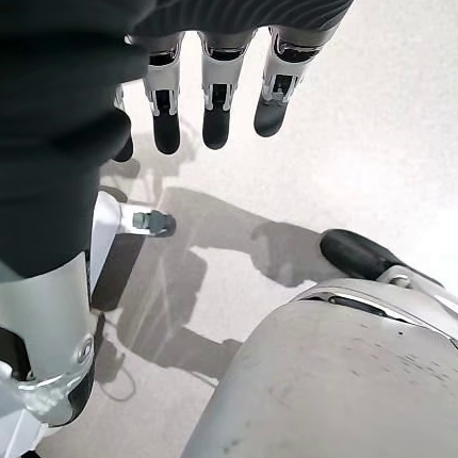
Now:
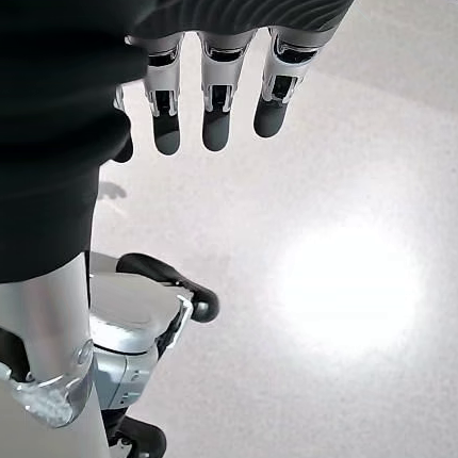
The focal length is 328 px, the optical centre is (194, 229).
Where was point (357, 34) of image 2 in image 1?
out of view
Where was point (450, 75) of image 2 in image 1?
out of view
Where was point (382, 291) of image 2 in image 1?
out of view
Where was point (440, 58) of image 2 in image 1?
out of view
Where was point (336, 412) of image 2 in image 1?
out of view
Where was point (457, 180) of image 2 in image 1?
out of view
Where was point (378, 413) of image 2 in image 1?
out of view
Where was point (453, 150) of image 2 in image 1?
out of view
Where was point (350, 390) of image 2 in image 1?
out of view
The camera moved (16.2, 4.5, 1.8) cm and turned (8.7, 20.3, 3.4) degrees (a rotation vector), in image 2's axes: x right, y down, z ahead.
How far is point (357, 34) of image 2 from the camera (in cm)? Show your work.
Same point in image 1: out of view, so can't triangulate
Estimated depth ≈ 65.5 cm
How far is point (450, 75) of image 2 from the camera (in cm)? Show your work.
Same point in image 1: out of view, so can't triangulate
Estimated depth ≈ 62.5 cm
